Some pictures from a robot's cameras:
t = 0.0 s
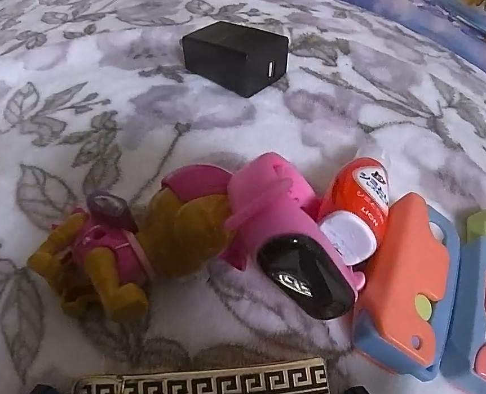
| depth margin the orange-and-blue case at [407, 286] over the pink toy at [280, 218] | 3 centimeters |
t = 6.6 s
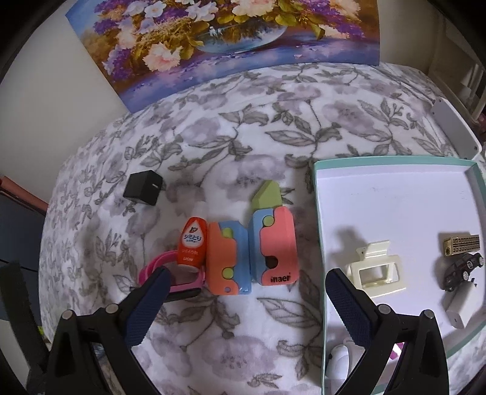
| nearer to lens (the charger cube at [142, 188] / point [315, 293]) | point [315, 293] |
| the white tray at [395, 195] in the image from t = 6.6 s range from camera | 16 centimeters |
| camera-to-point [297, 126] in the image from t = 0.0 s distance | 19 centimeters |
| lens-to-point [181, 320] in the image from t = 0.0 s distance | 12 centimeters |
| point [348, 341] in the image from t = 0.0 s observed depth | 12 centimeters |
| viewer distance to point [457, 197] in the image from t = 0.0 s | 17 centimeters |
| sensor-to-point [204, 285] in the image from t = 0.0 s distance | 12 centimeters |
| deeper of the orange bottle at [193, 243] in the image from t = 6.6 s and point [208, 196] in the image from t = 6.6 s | point [208, 196] in the image from t = 6.6 s |
